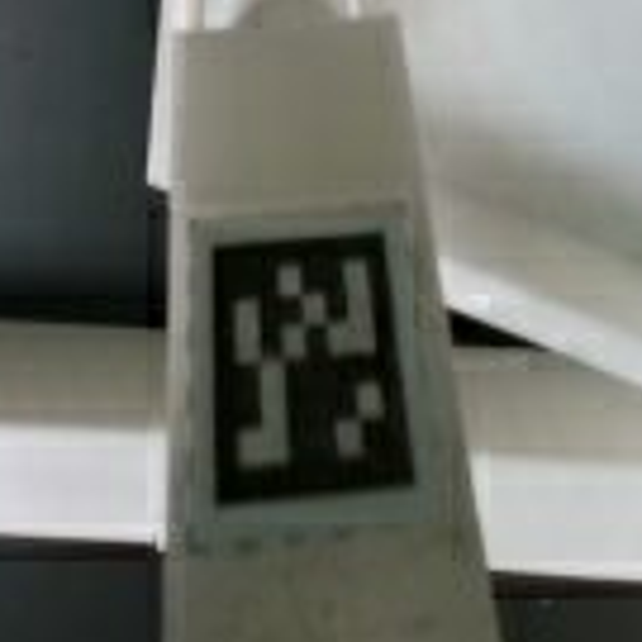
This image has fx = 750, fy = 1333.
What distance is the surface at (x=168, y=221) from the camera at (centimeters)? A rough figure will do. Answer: 21
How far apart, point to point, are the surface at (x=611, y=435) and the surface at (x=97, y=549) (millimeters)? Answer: 153
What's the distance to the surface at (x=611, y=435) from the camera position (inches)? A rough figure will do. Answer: 8
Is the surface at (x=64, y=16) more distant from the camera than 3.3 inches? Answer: Yes.
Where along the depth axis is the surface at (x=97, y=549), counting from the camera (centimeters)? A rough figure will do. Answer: 24
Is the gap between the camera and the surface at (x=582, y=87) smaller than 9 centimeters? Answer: No.
